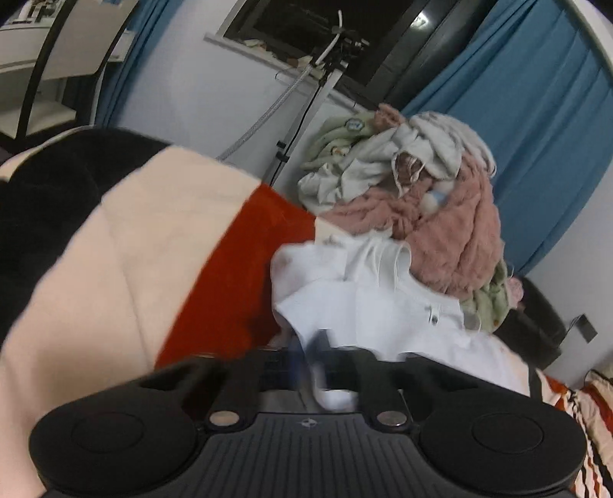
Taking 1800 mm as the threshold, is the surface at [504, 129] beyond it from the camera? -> No
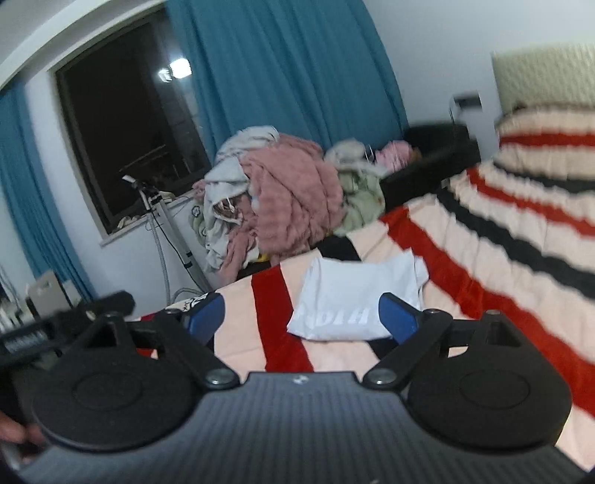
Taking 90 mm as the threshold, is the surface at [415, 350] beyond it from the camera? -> No
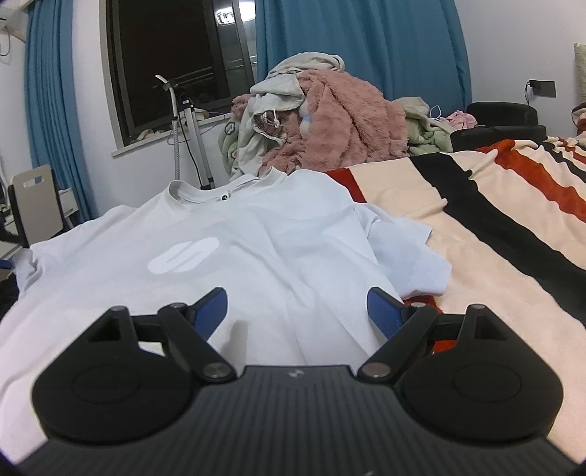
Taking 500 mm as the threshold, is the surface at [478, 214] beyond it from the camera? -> No
